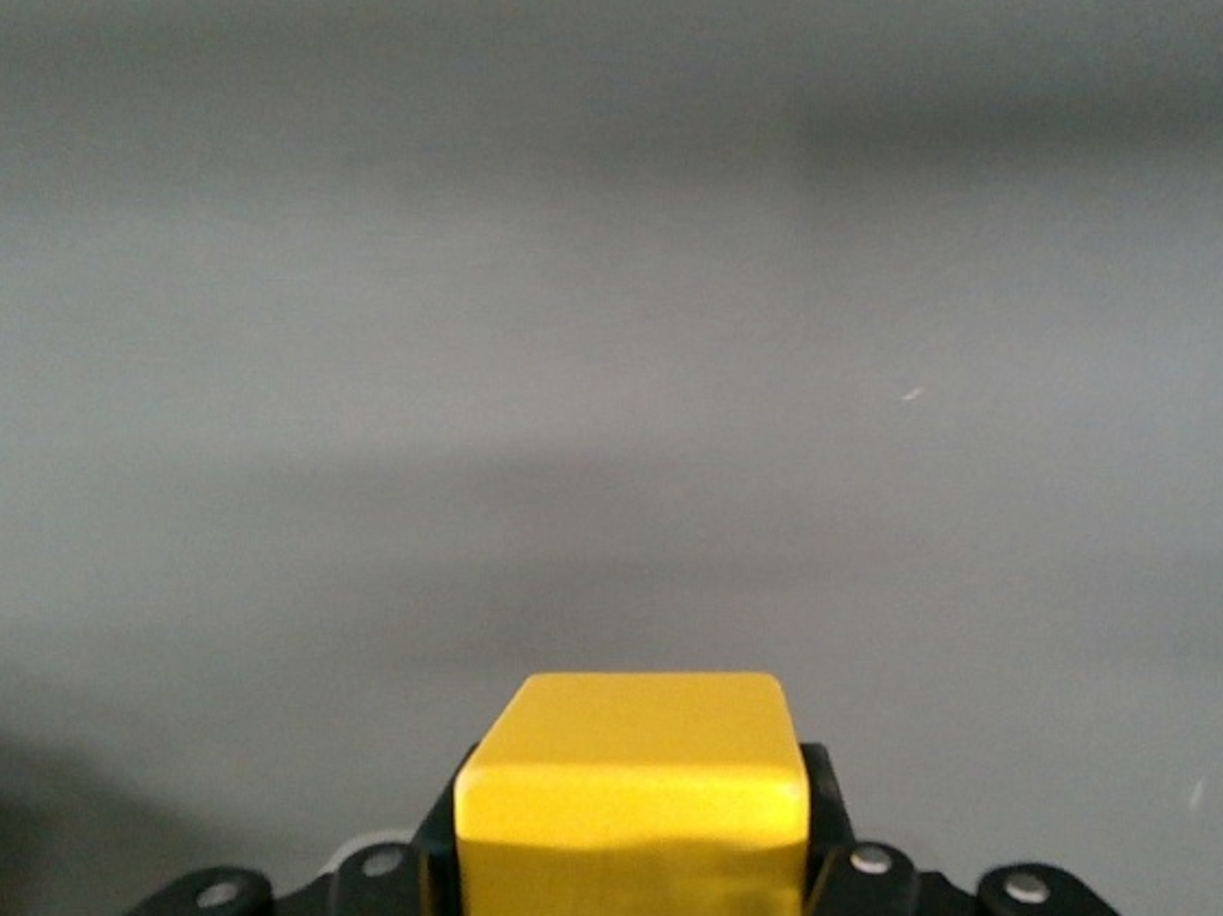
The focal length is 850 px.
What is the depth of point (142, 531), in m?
0.465
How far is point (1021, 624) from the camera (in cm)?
41.6
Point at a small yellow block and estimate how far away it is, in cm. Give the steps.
Location: (628, 803)
Endpoints: (458, 846), (805, 846)
Apparent span = 805 - 458 = 347 px
True span: about 4.7 cm
Distance from the camera = focal length * true span / apparent span = 850 * 4.7 / 347 = 11.5 cm
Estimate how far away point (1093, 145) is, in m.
0.359
